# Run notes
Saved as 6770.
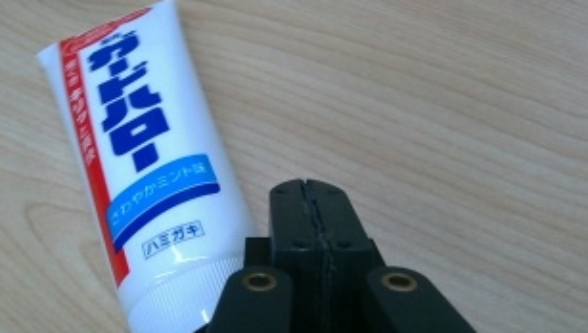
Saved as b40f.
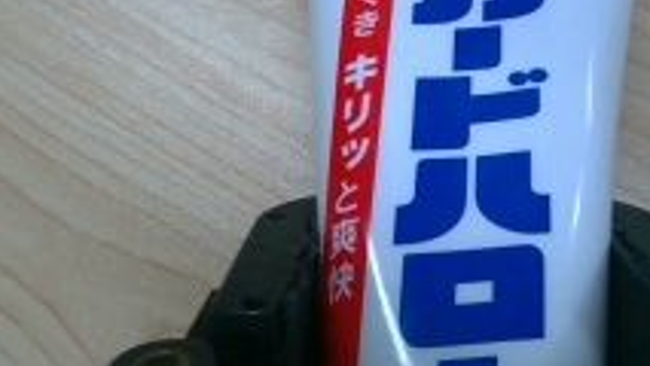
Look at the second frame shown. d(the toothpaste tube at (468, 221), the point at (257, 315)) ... 3.2 centimeters
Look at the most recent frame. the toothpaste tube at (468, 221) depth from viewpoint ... 8.4 centimeters
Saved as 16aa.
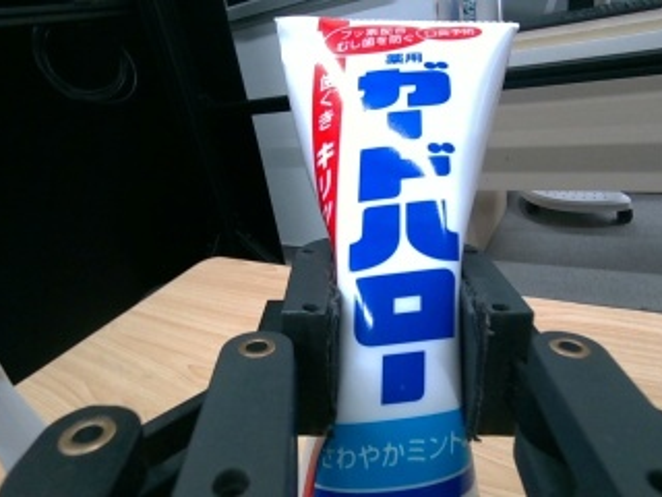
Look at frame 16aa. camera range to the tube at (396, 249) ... 8.6 centimeters
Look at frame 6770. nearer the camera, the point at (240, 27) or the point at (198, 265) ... the point at (198, 265)
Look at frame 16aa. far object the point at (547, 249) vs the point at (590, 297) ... the point at (547, 249)
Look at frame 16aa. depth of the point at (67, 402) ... 40.5 centimeters
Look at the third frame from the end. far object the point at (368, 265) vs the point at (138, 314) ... the point at (138, 314)
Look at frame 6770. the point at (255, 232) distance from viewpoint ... 12.9 centimeters
